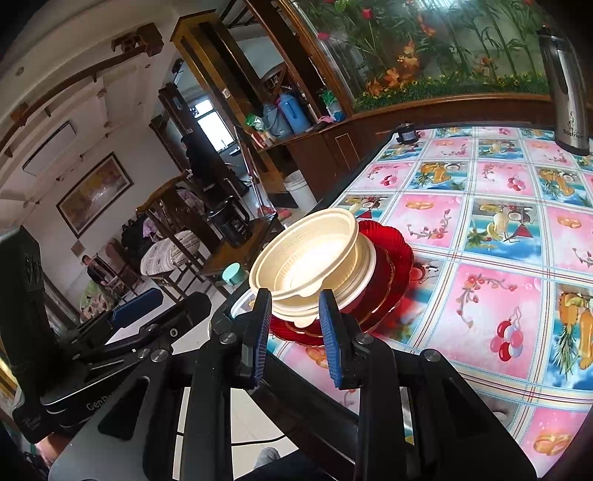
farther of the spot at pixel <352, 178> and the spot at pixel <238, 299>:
spot at pixel <352, 178>
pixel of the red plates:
<393, 266>
